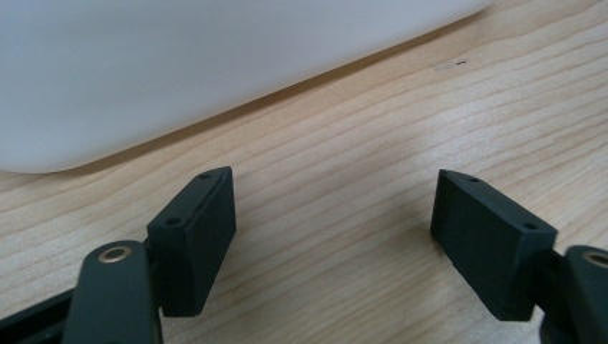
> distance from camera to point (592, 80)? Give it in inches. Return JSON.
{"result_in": 5.5}
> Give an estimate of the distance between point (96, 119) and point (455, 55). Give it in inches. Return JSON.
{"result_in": 6.0}
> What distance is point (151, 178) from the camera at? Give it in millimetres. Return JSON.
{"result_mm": 116}
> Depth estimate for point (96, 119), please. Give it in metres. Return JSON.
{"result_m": 0.097}
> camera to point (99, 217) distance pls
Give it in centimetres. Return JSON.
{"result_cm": 10.9}
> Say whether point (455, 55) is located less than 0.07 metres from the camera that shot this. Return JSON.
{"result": false}
